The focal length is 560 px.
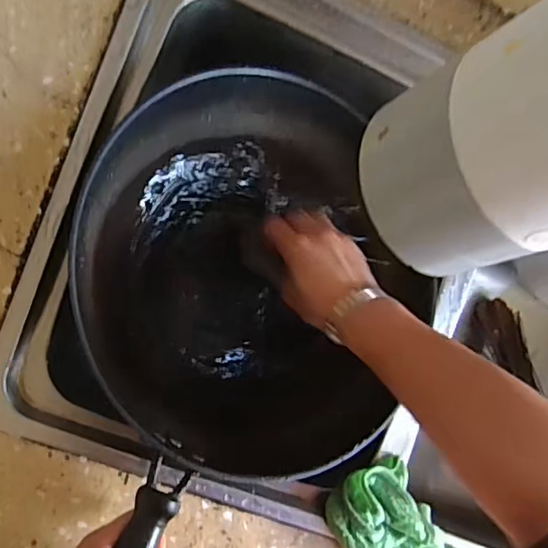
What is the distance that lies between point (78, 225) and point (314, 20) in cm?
27.0

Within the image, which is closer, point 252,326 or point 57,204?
point 57,204

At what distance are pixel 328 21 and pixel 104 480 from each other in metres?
0.42

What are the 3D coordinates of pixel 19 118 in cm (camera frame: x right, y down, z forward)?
(-19.9, -11.6, 42.3)

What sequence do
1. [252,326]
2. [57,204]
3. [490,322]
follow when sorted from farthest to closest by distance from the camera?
[490,322], [252,326], [57,204]

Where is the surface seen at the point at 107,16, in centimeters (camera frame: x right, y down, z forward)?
(-13.4, -19.6, 45.2)

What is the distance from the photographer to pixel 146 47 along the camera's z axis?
1.538 ft

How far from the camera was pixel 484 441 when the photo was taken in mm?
368

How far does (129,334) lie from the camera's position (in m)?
0.48

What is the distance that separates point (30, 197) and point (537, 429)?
38.4 centimetres

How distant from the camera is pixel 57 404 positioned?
16.48 inches

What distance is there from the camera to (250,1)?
1.645 feet

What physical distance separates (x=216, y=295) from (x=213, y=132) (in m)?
0.15

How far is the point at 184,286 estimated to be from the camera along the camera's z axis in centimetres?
53.0

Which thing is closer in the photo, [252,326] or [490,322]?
[252,326]

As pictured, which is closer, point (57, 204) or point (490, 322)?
point (57, 204)

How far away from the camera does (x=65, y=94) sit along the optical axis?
43.6 centimetres

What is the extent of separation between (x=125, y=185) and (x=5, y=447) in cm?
23.7

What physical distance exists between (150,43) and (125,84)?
41 mm

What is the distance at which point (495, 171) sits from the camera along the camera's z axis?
0.16 m

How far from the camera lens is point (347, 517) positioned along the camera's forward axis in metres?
0.46

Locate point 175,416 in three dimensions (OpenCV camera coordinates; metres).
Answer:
(-0.091, 0.132, 0.483)

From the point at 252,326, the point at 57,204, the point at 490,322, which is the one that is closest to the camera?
the point at 57,204
